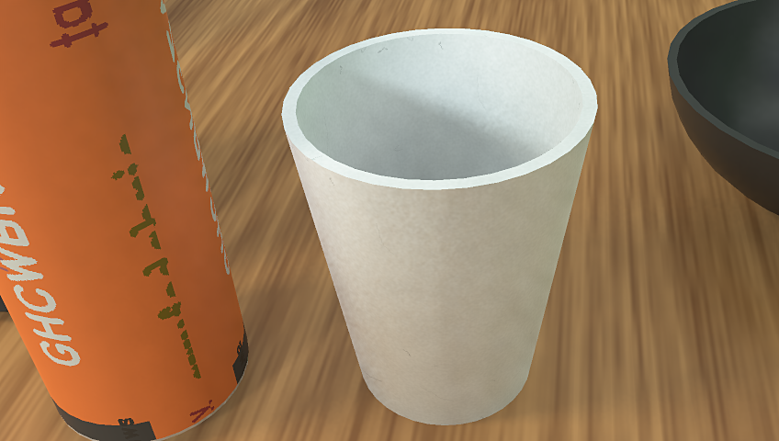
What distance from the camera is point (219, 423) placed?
0.21 metres

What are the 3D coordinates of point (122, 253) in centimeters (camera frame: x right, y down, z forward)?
(-5.6, 0.7, 17.0)

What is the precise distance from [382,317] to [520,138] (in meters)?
0.06

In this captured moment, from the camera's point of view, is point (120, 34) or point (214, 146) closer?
point (120, 34)

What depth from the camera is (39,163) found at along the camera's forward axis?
15.2 centimetres

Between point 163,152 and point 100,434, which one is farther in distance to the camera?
point 100,434

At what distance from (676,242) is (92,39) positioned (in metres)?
0.19

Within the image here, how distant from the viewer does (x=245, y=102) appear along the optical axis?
0.35m

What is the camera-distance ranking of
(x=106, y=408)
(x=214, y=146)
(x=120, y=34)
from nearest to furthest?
(x=120, y=34) < (x=106, y=408) < (x=214, y=146)

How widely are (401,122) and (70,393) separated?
105mm

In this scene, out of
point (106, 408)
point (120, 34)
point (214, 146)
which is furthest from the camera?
point (214, 146)

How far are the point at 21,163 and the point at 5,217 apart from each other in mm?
15

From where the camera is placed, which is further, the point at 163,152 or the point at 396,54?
the point at 396,54

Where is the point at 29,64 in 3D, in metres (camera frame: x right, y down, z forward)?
(-0.062, -0.027, 0.141)

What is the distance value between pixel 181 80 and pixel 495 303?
0.272 feet

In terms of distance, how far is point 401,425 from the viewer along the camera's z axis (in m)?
0.21

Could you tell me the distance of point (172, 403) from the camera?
0.655 ft

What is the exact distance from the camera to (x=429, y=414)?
20.6 centimetres

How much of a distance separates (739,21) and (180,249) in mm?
226

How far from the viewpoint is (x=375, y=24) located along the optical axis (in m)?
0.40

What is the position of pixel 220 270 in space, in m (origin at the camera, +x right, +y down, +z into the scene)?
(-0.042, 0.012, 0.200)

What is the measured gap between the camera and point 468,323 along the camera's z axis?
179 millimetres

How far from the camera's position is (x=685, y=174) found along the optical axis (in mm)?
286
